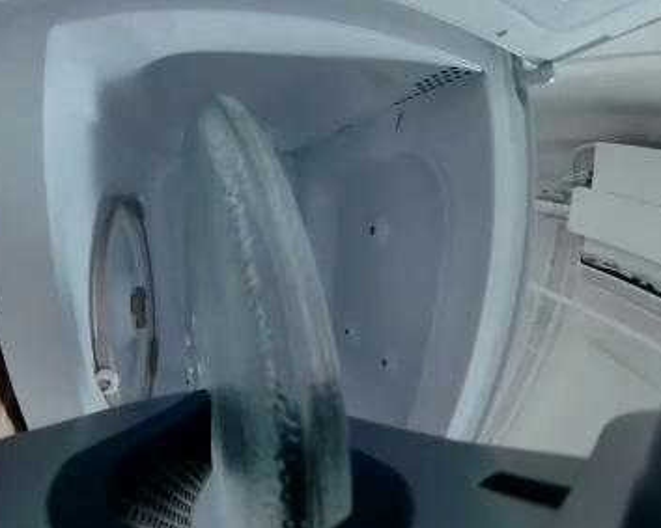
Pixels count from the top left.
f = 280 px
depth order point (157, 92) vs point (99, 75) - farther: Point (157, 92).
real distance point (477, 310) to point (157, 92): 19.8 cm.
point (32, 56) depth: 4.1 cm.
estimated depth of point (477, 310): 14.1 cm.
point (445, 291) distance from viewpoint: 16.0 cm.
